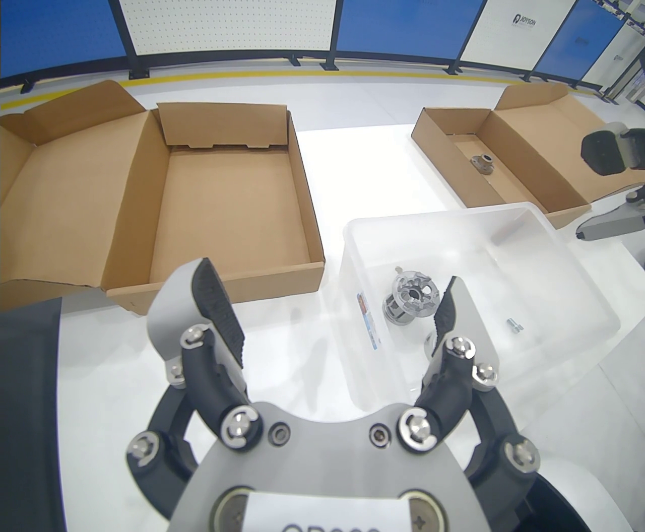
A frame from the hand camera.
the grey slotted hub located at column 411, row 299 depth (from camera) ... 277 millimeters
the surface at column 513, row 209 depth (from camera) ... 317 millimeters
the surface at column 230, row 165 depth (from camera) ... 411 millimeters
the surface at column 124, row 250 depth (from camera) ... 264 millimeters
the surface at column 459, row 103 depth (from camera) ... 1644 millimeters
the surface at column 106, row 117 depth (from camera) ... 348 millimeters
